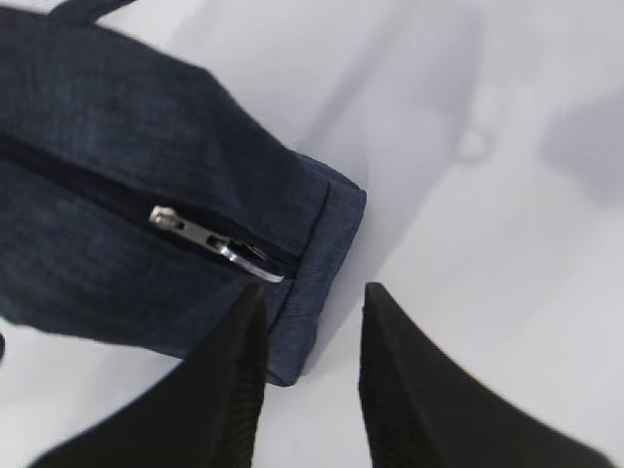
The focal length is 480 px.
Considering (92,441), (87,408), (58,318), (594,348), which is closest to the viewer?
(92,441)

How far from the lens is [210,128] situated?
0.16m

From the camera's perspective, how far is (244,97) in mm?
367

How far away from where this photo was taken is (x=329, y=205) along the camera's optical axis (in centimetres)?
22.7

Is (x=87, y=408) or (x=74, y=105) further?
(x=87, y=408)

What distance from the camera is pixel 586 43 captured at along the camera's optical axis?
289mm

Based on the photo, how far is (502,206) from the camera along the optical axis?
277 millimetres

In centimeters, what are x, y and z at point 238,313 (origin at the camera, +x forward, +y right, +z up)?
(9.9, -1.6, -2.0)

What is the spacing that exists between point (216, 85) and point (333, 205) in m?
0.09

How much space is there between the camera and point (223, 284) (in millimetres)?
168

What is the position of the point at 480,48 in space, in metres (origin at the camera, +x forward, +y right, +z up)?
(0.312, 0.107, 0.109)

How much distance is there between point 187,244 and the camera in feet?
0.51

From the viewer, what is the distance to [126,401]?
32.3 cm

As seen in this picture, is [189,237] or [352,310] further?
[352,310]

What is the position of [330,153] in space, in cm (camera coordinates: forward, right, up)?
(32.7, 1.1, 4.3)

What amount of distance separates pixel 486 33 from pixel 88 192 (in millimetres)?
268

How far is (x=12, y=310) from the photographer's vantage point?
5.83 inches

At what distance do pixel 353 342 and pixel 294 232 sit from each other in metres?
0.11

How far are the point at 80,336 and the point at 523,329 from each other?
0.694 ft

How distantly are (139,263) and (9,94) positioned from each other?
0.07 metres

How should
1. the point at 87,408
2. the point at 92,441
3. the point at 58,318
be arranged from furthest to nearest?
the point at 87,408 > the point at 58,318 > the point at 92,441

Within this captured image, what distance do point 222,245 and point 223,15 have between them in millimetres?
305

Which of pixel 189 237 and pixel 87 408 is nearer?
pixel 189 237
